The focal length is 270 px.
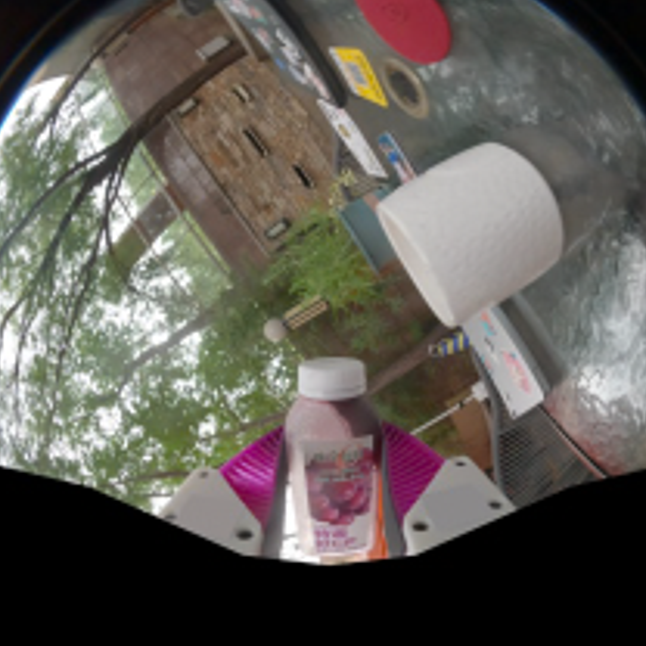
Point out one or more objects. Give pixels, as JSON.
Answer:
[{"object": "table", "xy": [604, 315]}]

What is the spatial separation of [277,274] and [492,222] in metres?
2.912

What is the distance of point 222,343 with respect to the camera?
320.8cm

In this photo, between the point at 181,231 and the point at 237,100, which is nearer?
the point at 237,100

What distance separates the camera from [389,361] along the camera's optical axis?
315.3cm

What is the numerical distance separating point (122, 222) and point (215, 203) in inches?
63.26

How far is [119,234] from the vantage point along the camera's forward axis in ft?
9.637

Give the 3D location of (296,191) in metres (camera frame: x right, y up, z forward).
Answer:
(-0.304, 1.475, 2.780)

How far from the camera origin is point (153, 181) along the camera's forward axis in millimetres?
2690

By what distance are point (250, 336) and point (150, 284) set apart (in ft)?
5.397

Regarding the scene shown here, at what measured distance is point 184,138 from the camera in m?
2.427

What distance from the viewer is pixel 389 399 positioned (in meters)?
3.285

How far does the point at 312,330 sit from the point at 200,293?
150.9 cm

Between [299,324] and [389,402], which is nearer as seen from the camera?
[299,324]

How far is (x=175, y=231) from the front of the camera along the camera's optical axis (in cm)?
295.5

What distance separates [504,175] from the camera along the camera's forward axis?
0.350ft

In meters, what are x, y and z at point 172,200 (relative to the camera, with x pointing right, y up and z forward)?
(-1.927, 1.542, 2.792)

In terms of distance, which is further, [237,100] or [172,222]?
[172,222]
